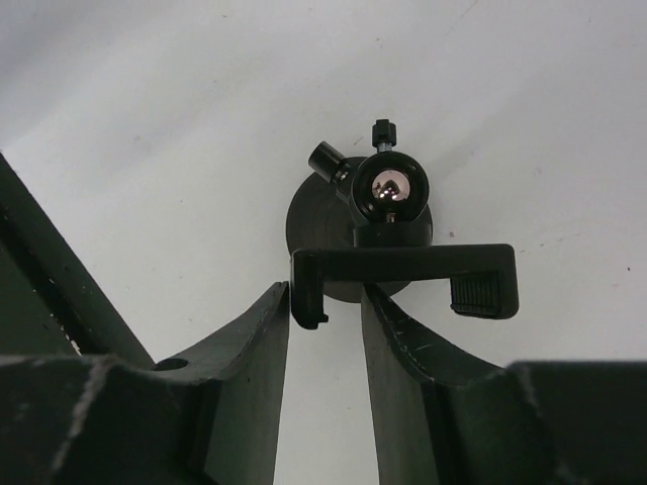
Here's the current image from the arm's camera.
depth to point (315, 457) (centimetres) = 30.8
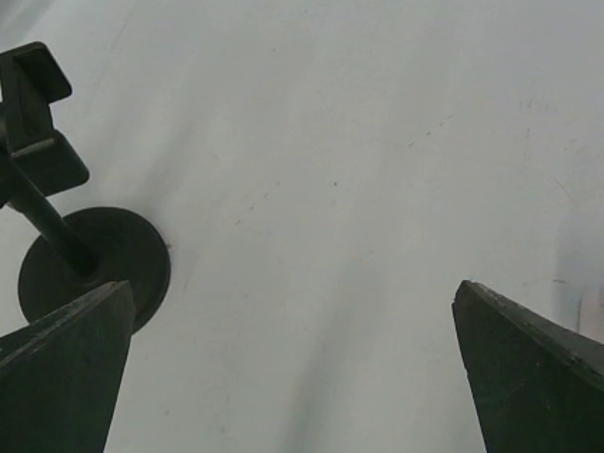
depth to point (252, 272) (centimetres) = 42.0
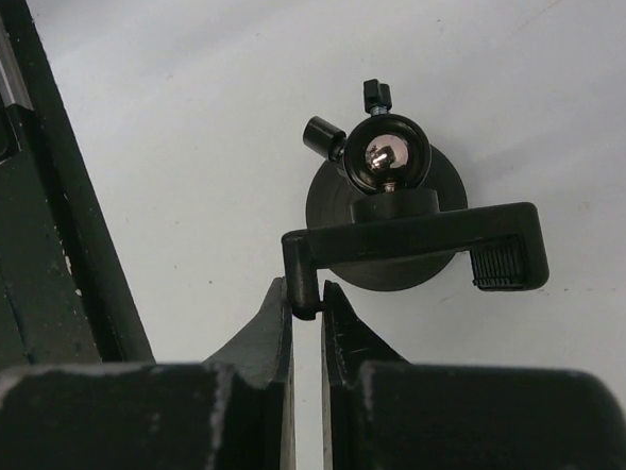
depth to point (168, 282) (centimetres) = 32.9
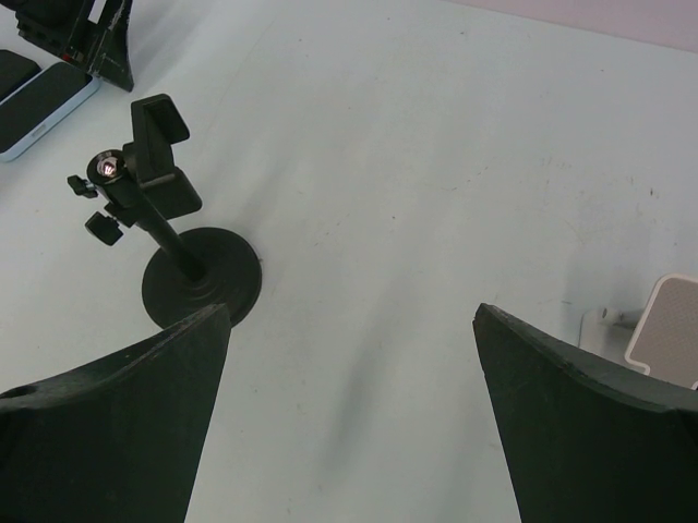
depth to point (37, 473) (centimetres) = 6.2
